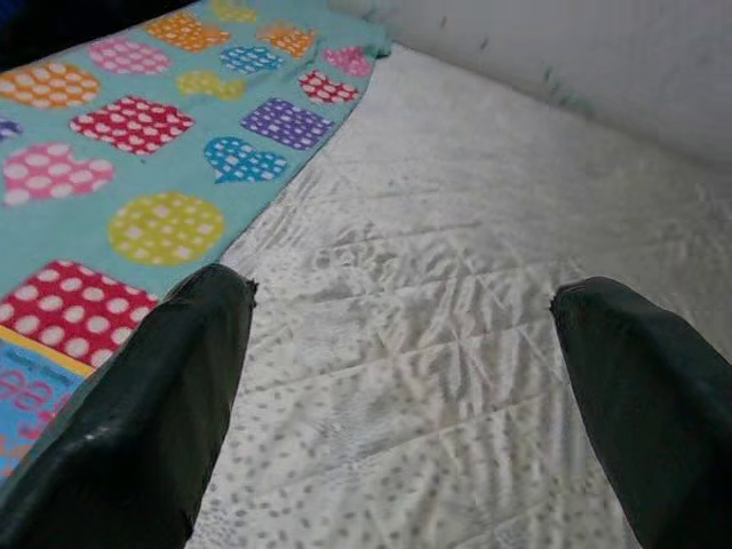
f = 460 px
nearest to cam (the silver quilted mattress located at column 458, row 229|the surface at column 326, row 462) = the surface at column 326, row 462
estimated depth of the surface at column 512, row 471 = 47.0 cm
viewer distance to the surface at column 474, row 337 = 58.3 cm
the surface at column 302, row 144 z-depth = 79.3 cm
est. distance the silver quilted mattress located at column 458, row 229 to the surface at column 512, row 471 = 37.9 cm
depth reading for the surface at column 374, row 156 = 82.7 cm
